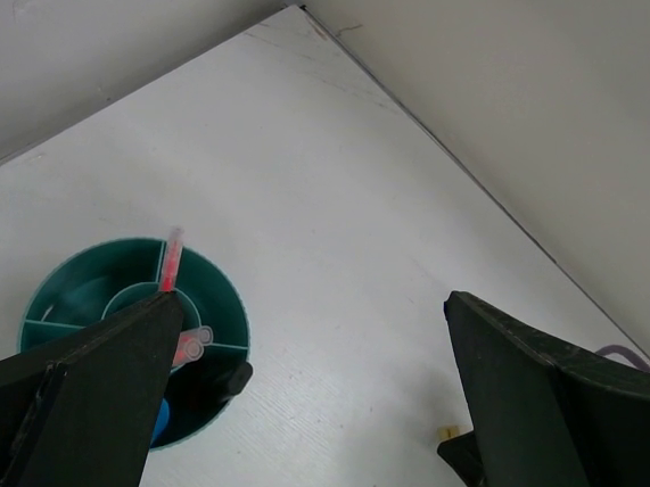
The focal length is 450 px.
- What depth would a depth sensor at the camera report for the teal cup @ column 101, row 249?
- 32.1 cm
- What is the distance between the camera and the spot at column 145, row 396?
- 12.1 cm
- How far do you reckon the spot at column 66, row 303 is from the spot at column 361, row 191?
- 36.6 cm
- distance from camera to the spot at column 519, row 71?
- 61.1 cm
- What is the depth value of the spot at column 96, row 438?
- 9.7 cm
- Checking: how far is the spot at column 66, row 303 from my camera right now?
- 34.8 cm
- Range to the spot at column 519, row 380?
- 9.3 cm
